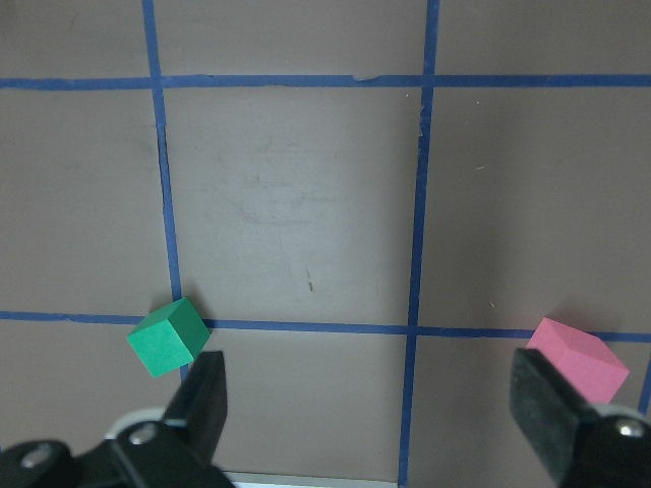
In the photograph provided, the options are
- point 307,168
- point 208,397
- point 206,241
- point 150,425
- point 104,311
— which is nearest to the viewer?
point 150,425

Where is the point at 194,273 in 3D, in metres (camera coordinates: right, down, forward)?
(-0.139, 0.031, 0.476)

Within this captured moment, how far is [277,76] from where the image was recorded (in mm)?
414

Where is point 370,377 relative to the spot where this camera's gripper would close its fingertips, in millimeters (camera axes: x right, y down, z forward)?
(27, 103, 339)

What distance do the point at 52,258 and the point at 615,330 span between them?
565mm

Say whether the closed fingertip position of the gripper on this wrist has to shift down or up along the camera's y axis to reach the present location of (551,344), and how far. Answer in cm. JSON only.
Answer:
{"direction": "down", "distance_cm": 5.4}

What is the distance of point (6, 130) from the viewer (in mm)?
445

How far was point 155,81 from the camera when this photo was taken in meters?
0.422

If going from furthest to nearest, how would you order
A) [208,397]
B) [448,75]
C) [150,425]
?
[448,75] → [208,397] → [150,425]

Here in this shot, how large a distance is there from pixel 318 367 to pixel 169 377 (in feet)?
0.539

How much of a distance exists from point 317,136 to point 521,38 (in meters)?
0.188

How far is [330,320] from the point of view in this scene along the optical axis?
0.482 m

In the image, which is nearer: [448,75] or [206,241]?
[448,75]

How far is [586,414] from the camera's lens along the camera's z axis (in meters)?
0.107

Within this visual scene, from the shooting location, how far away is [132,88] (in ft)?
1.396

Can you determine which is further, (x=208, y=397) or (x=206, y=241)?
(x=206, y=241)

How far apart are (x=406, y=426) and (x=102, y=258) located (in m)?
0.362

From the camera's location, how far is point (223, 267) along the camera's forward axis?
0.472 m

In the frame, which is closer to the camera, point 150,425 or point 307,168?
point 150,425

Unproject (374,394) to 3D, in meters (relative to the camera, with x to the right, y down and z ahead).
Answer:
(0.044, 0.162, 0.504)

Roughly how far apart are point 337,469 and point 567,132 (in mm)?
423

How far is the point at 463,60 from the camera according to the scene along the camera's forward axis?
399 mm

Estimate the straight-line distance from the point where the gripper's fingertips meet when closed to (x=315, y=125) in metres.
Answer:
0.302

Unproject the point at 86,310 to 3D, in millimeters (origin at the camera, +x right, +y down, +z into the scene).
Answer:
(-258, 71, 497)

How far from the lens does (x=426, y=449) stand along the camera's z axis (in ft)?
1.708

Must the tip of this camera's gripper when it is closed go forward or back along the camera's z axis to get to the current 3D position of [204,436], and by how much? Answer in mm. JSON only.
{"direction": "back", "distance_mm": 38}

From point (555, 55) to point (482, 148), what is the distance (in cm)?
9.3
